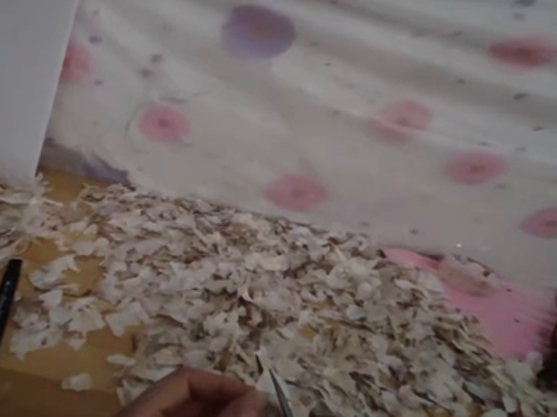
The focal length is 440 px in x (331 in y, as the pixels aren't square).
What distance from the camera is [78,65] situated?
0.556 m

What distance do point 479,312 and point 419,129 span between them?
1.193ft

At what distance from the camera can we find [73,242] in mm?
541

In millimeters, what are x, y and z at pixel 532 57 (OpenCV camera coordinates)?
(303, -245, 555)

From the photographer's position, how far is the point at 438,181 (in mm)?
700

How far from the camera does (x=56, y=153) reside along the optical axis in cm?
66.0

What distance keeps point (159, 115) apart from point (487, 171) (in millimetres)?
489

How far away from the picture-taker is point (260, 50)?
54.4 cm

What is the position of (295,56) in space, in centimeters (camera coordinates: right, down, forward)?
(2.1, -26.1, 55.0)

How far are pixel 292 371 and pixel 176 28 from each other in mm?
535

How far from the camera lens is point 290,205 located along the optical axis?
2.412ft

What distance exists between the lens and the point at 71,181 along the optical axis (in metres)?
0.692

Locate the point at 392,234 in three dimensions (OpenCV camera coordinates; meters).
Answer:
(0.181, 0.052, 0.771)

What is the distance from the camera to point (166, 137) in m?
0.640

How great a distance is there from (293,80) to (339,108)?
83 millimetres

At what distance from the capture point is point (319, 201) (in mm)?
732
